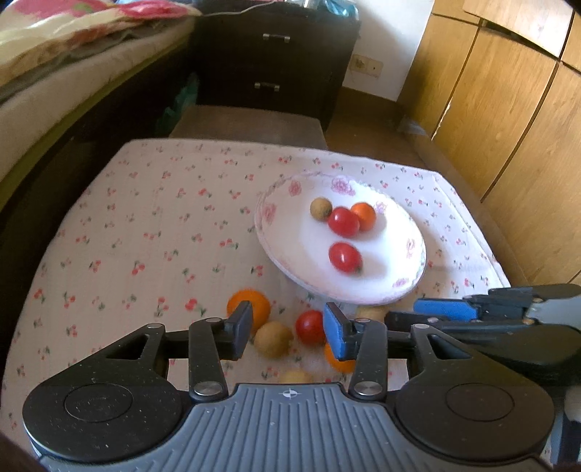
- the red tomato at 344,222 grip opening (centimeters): 3.5
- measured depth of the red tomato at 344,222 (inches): 11.0
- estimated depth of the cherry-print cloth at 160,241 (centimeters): 25.0
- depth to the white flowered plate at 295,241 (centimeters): 27.9
